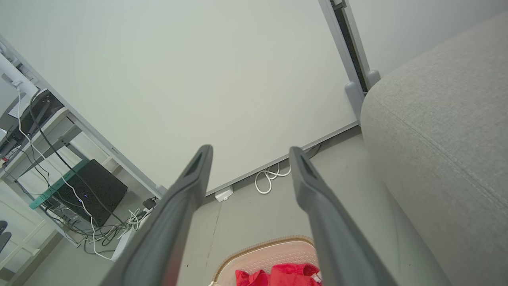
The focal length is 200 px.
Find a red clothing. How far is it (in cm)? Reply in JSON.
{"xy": [291, 274], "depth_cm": 44.6}
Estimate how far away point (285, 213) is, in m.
0.72
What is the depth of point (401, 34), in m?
0.61
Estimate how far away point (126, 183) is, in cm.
235.7
